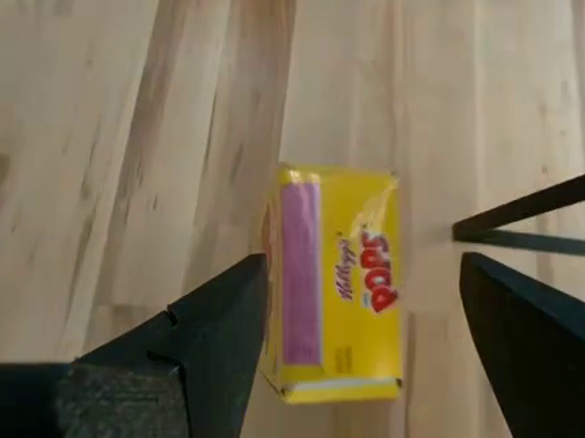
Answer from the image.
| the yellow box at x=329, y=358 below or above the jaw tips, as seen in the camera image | below |
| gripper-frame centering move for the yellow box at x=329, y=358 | 10 millimeters to the left and 33 millimeters down |
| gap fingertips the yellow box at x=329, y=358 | 35 millimeters |
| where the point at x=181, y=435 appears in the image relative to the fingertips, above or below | below |
